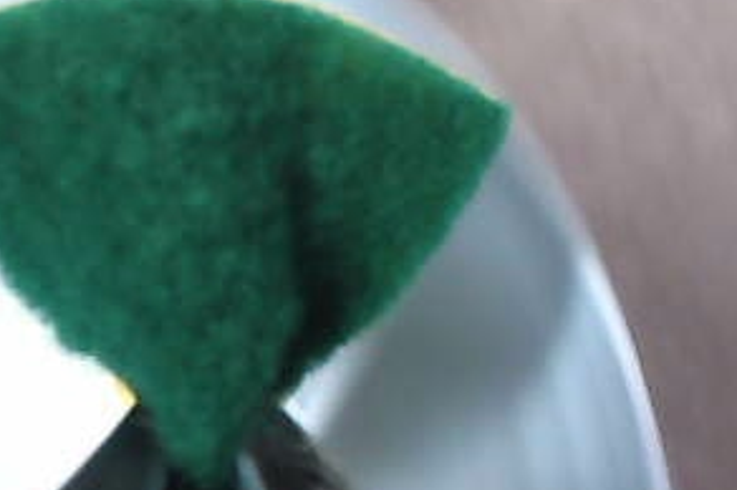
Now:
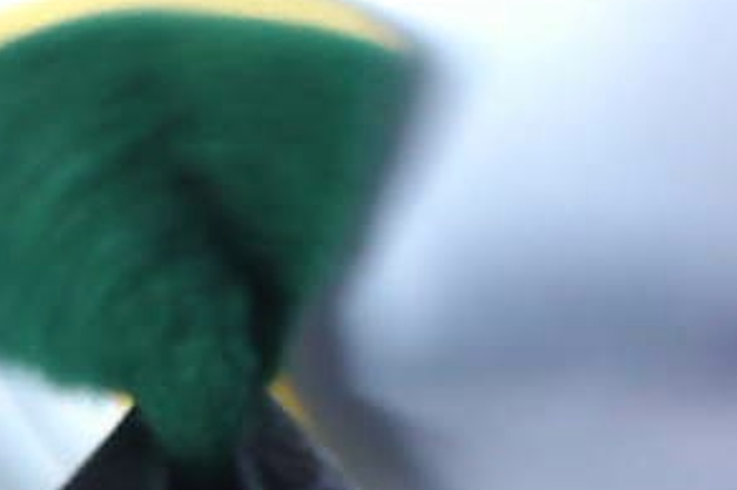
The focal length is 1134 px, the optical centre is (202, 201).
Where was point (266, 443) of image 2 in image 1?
on the gripper
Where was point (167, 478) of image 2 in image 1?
on the gripper
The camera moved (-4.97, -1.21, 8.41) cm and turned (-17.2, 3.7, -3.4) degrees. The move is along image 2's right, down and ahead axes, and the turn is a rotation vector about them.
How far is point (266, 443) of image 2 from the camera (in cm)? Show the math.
In image 1: it moves with the camera, so can't triangulate
Estimated depth: about 11.5 cm
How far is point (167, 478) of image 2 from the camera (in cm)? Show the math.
In image 1: it moves with the camera, so can't triangulate
Estimated depth: about 11.0 cm
